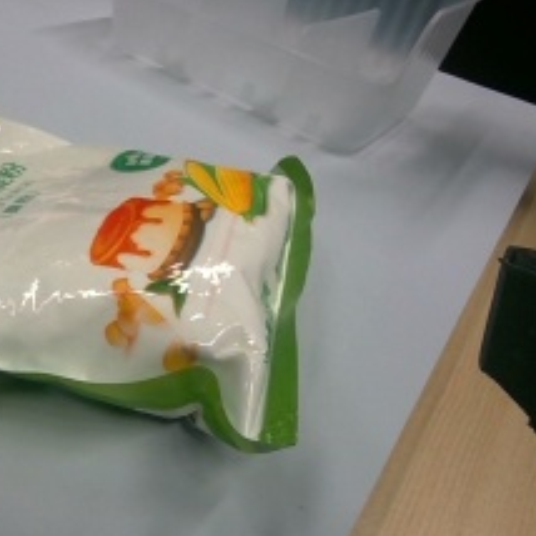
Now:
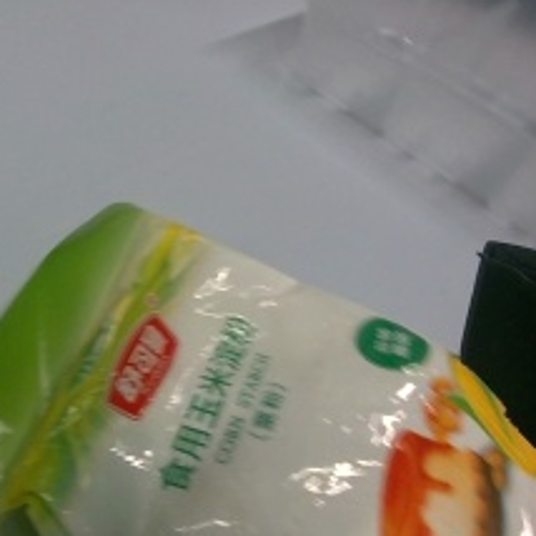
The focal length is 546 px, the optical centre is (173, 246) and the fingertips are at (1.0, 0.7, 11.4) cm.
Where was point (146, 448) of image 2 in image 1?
out of view
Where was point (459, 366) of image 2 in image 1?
[192, 164]
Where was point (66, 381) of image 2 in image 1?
out of view
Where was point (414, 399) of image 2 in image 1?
[147, 183]
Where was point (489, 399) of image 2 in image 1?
[212, 176]
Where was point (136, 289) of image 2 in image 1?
out of view
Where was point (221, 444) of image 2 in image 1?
out of view
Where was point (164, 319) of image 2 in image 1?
out of view
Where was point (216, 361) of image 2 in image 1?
out of view
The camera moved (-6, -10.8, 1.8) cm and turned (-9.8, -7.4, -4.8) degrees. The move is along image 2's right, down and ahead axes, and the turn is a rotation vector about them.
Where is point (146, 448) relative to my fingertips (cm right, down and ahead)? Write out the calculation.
Match in image 1: out of view, so can't triangulate
Depth ≈ 17.5 cm
Right of the camera = (x − centre x) × depth / focal length = (146 − 173) × 17.5 / 546 = -0.9 cm
Down from the camera = (y − centre y) × depth / focal length = (448 − 246) × 17.5 / 546 = 6.5 cm
From the fingertips = (right, down, depth) − fingertips = (-0.9, 6.5, 17.5) − (1.0, 0.7, 11.4) = (-1.9, 5.8, 6.1) cm
Between the fingers? no
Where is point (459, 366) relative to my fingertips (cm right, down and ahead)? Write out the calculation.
Match in image 1: (192, 164)
Lens distortion: small
Without the rotation = (192, 164) rotated by (9.8, 7.4, 4.8) degrees = (277, 68)
Shift in y = 68 − 366 = -298 px
Pixels from centre = 68 − 246 = -178 px
Depth = (focal length × move down − pixels from centre × move ahead) / shift = (546 × (-10.8) − (-178) × 1.8) / (-298) = (-5896.8 − (-320.4)) / (-298) = -5576.4 / (-298) = 18.7 cm
Right of the camera = (x − centre x) × depth / focal length = (459 − 173) × 18.7 / 546 = 9.8 cm
Down from the camera = (y − centre y) × depth / focal length = (366 − 246) × 18.7 / 546 = 4.1 cm
From the fingertips = (right, down, depth) − fingertips = (9.8, 4.1, 18.7) − (1.0, 0.7, 11.4) = (8.8, 3.4, 7.3) cm
Between the fingers? no
